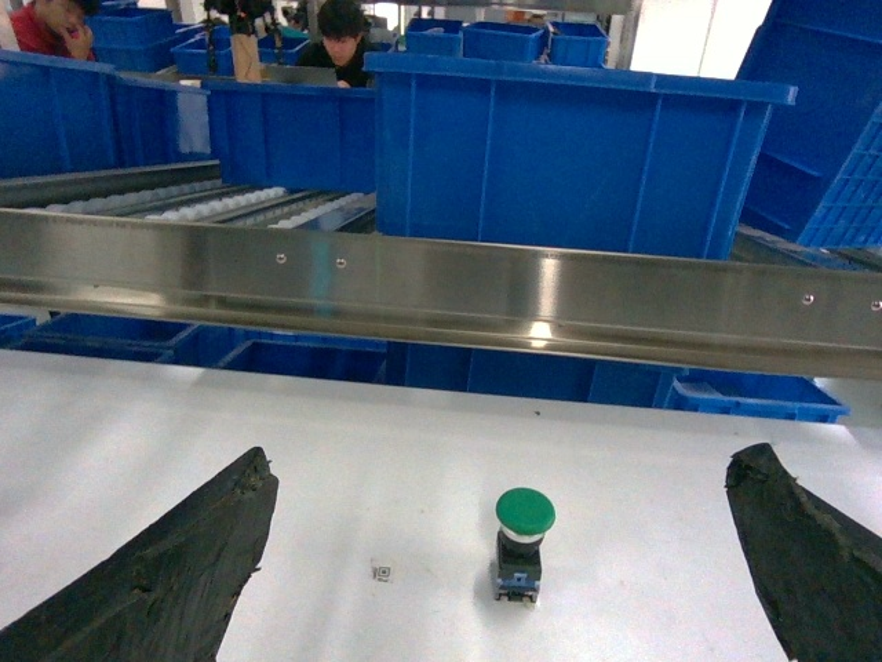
Aligning with the green round-capped push-button at x=522, y=541. Lateral correction? Vertical correction? Answer in a sentence.
The move is 3cm right and 22cm down.
How far must you still advance to be level with the green round-capped push-button at x=522, y=541? Tell me briefly.
Approximately 17cm.
